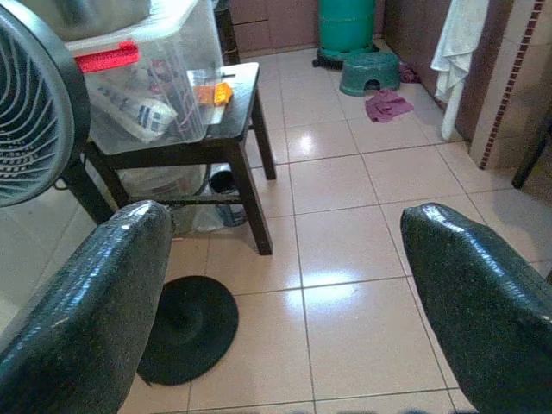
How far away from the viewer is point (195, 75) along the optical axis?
66.5cm

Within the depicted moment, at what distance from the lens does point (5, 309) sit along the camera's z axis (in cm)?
63.2

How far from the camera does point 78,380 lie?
0.188ft

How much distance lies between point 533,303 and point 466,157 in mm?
1214

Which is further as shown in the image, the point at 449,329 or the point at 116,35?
the point at 116,35

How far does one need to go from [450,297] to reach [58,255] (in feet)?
2.875

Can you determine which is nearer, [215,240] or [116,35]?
[116,35]

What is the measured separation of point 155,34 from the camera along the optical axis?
542 mm

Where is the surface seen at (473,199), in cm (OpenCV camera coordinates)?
(55.9, -1.1, 99.2)

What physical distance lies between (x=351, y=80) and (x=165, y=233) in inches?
59.68

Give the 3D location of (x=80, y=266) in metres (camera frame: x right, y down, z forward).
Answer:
(-0.037, 0.012, 0.066)

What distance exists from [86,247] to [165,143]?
683 mm

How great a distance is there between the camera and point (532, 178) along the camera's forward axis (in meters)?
1.015

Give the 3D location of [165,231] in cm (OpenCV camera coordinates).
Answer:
(-3.0, 0.8, 9.4)

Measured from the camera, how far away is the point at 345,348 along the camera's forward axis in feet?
2.566

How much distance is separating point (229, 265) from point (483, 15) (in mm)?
964

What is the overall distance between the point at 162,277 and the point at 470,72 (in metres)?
1.246

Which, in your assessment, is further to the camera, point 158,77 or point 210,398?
point 210,398

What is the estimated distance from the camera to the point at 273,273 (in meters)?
0.932

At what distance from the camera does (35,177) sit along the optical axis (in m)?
0.399

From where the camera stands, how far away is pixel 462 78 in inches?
41.33

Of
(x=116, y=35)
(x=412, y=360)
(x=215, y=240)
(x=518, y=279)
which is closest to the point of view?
(x=518, y=279)

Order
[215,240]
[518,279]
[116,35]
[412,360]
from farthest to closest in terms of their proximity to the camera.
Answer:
1. [215,240]
2. [412,360]
3. [116,35]
4. [518,279]
